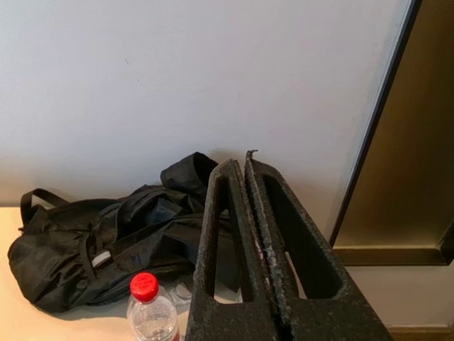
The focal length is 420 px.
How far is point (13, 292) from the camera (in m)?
0.701
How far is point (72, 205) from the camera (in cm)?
74.2
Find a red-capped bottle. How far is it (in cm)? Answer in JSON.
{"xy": [154, 321], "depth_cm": 49.8}
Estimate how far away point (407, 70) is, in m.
0.589
